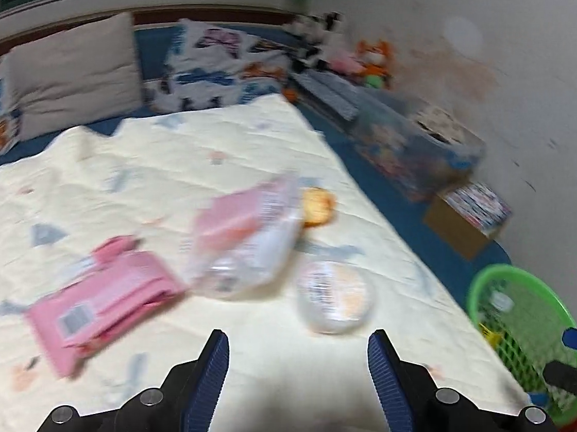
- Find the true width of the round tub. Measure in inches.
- 2.4in or so.
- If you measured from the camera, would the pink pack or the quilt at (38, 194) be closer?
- It's the pink pack.
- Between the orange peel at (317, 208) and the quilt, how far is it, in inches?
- I'd say 13.5in.
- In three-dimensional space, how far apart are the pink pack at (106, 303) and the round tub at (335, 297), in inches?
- Just about 6.9in.
